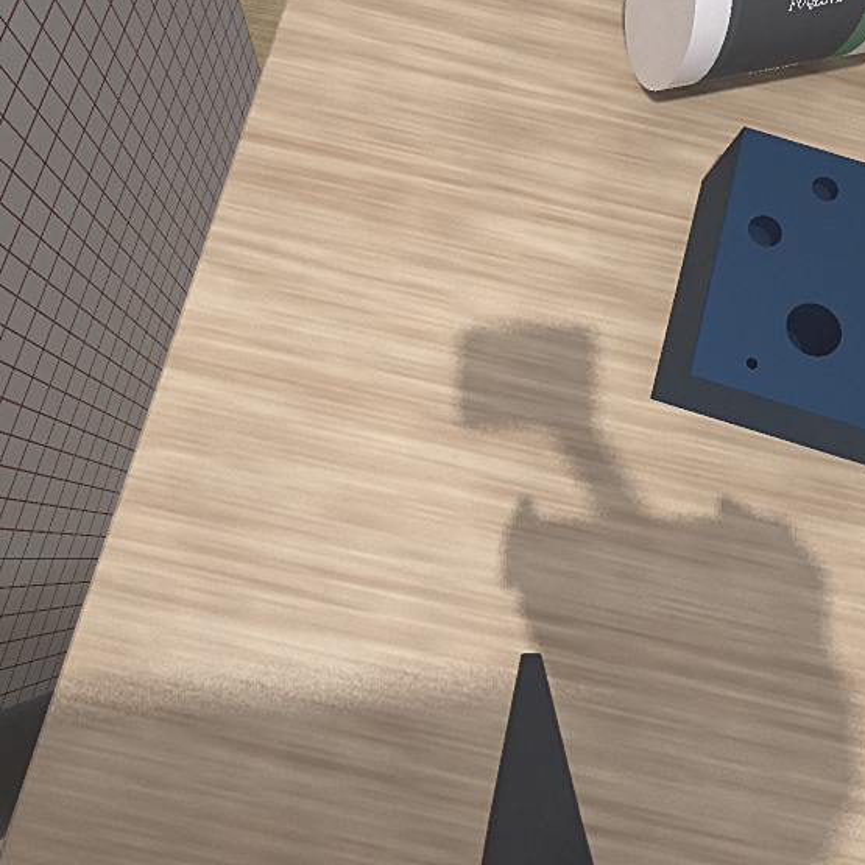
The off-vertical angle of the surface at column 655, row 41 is 0 degrees.
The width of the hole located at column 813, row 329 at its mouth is 2.1 centimeters.
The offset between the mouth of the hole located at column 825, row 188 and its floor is 0.5 centimeters.
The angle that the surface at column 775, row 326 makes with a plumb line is 90 degrees.
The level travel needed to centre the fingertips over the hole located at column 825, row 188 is 18.9 centimeters.
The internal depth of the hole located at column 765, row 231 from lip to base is 0.7 centimeters.
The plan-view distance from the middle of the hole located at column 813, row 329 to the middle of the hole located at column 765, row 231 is 4.1 centimeters.
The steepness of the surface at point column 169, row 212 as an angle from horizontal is 90 degrees.
